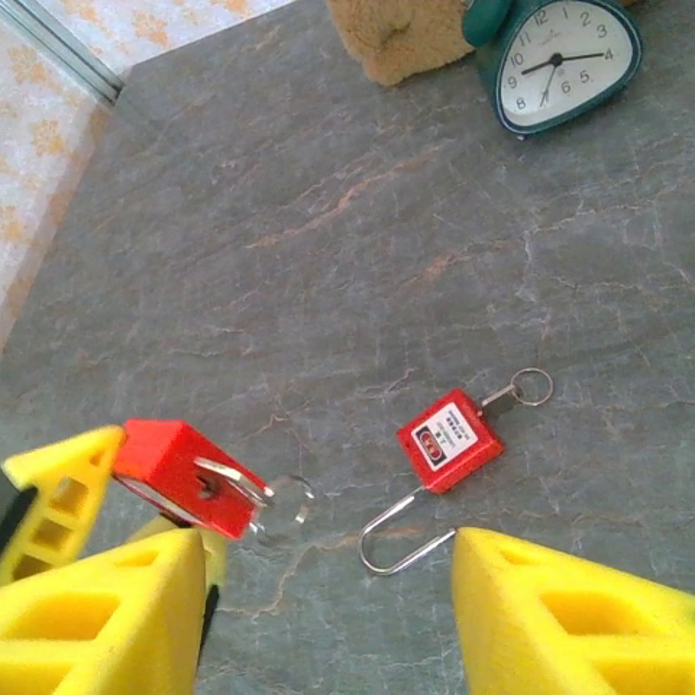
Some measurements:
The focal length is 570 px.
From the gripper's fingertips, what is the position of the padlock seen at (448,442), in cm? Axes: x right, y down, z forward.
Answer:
(6.4, 1.8, 21.0)
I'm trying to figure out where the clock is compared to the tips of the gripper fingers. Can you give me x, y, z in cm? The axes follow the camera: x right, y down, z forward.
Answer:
(13.2, -20.4, 23.9)
